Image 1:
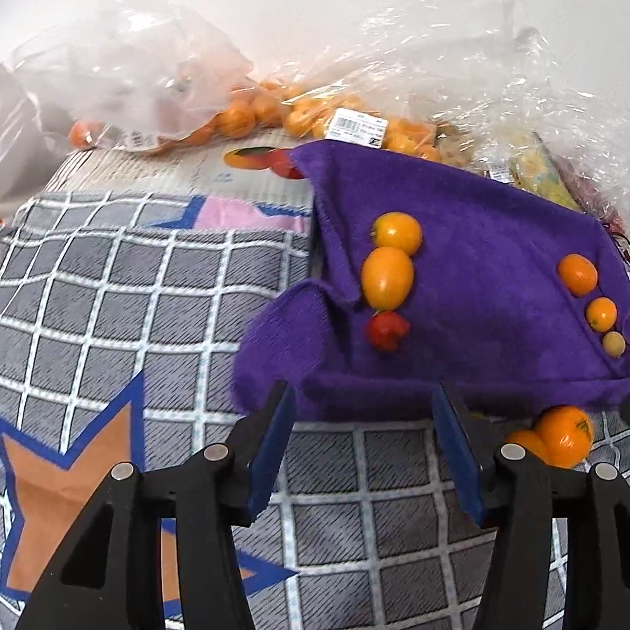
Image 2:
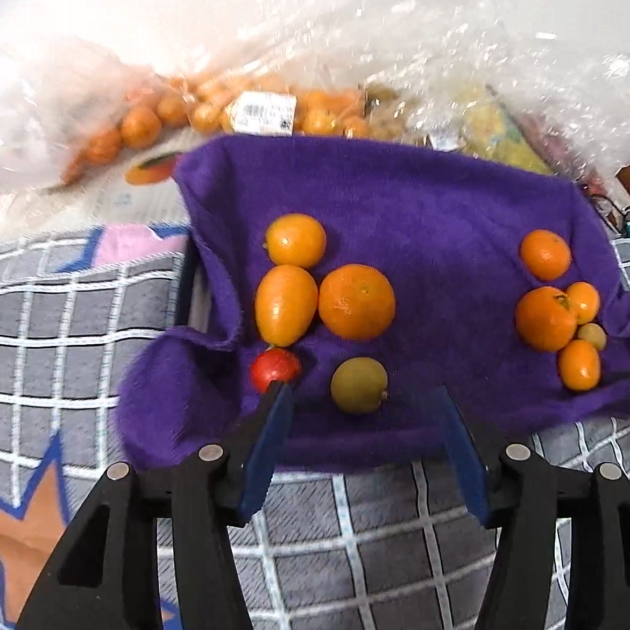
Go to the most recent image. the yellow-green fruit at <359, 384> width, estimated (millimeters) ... 27
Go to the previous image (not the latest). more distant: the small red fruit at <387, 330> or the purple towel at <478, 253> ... purple towel
